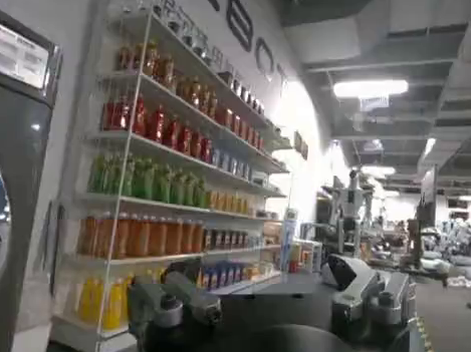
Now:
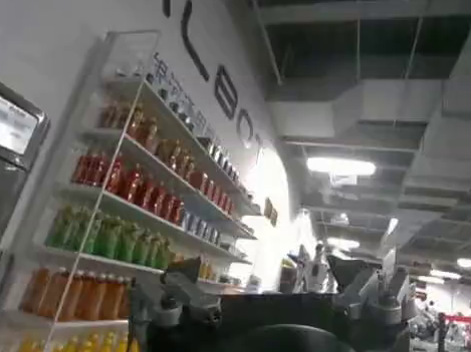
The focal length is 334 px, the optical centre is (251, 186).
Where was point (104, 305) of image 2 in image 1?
[151, 243]
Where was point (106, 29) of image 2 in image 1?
out of view
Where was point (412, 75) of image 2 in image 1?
out of view
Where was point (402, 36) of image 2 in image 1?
out of view
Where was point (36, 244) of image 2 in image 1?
[79, 192]
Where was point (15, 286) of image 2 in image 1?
[69, 232]
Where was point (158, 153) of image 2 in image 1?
[178, 93]
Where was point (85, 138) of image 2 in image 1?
[105, 84]
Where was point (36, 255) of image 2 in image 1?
[81, 202]
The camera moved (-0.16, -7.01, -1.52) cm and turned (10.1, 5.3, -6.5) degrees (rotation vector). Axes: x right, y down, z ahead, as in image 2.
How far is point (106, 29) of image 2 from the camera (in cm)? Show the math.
Match in image 1: out of view, so can't triangulate
Depth by eye ≈ 201.3 cm
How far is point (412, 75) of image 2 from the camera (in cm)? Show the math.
Match in image 1: out of view, so can't triangulate
Depth by eye ≈ 418.6 cm
